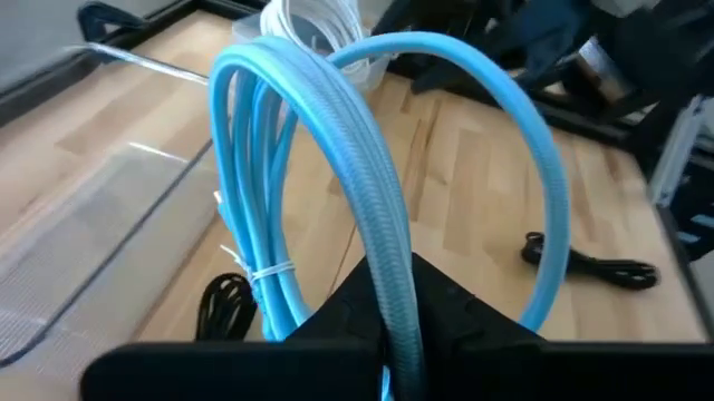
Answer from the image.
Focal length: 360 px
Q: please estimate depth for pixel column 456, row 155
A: 0.461 m
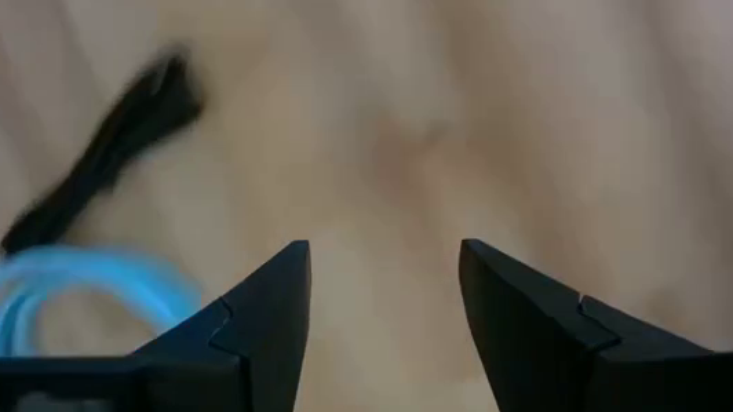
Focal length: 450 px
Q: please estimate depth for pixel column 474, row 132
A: 0.212 m
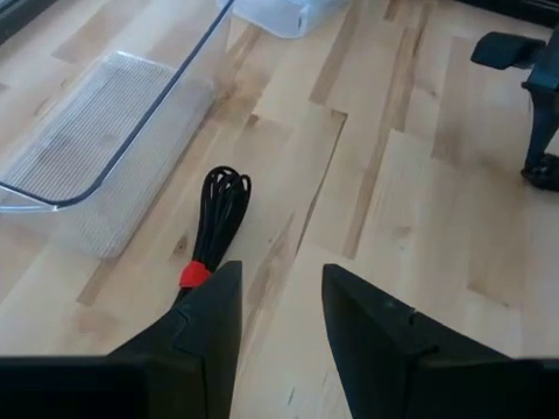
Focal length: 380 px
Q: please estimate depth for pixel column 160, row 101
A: 0.221 m
